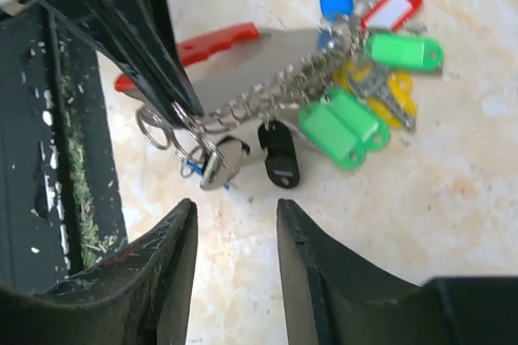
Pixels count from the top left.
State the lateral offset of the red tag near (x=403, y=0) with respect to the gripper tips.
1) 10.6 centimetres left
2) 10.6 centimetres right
2) 10.6 centimetres right
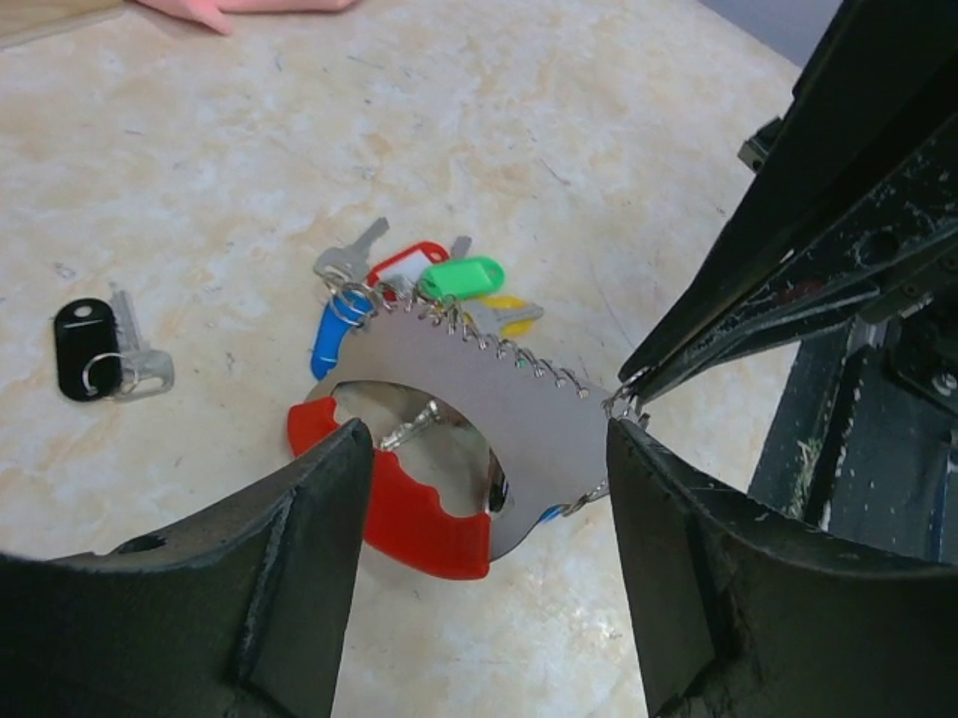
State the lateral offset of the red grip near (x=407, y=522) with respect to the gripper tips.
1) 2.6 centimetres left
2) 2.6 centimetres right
1) 2.6 centimetres left
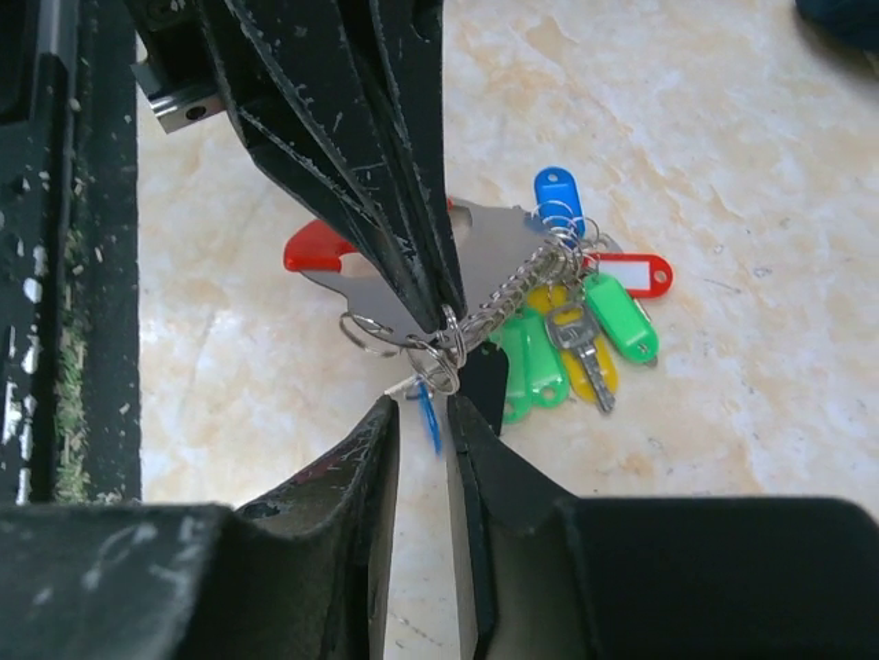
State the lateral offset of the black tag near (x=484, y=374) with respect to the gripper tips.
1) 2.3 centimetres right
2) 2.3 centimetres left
1) 2.3 centimetres right
